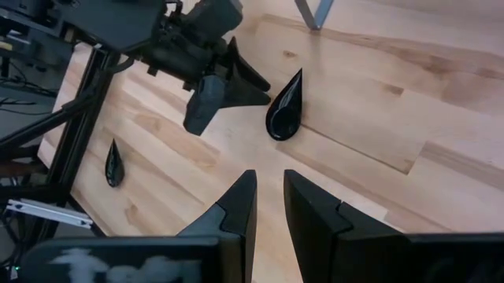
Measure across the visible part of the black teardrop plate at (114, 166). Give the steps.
True size ≈ 8.6 cm
Opposite edges: (114, 142), (114, 186)
Size in pixels = 186 - 142 = 44 px
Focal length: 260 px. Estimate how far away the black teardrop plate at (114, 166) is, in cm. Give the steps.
Distance from the camera = focal length · true size / size in pixels = 260 · 8.6 / 44 = 50.8 cm
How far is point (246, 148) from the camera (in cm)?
38.1
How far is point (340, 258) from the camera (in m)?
0.058
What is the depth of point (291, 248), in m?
0.336
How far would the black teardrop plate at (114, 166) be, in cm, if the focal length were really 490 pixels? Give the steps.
Distance from the camera = focal length · true size / size in pixels = 490 · 8.6 / 44 = 95.8 cm
